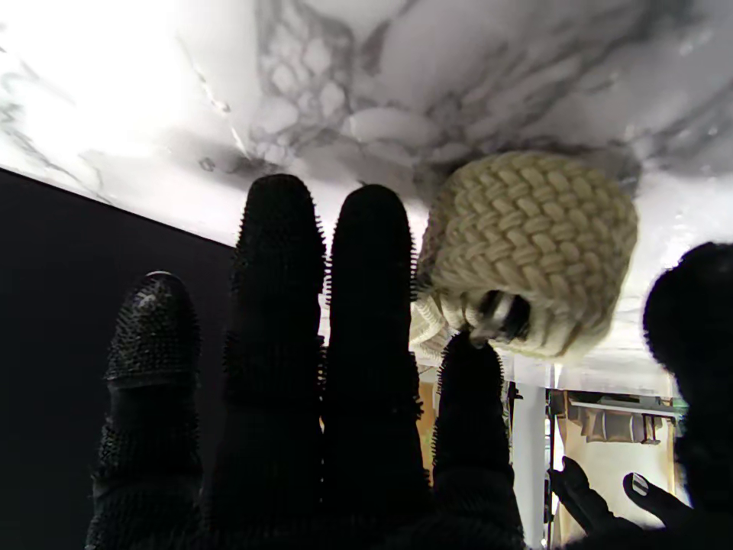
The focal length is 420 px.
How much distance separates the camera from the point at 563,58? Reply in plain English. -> I'd estimate 7.4 centimetres.
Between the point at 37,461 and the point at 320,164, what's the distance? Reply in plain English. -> Estimated: 13.9 centimetres.
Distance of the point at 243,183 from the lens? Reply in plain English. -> It's roughly 13.2 centimetres from the lens.
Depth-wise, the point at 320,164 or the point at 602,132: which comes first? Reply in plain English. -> The point at 602,132 is the nearer one.
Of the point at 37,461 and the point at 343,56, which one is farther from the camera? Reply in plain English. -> The point at 37,461 is further.
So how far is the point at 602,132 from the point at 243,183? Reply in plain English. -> Somewhere around 9.8 centimetres.
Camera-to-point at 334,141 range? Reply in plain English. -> Roughly 10.5 centimetres.
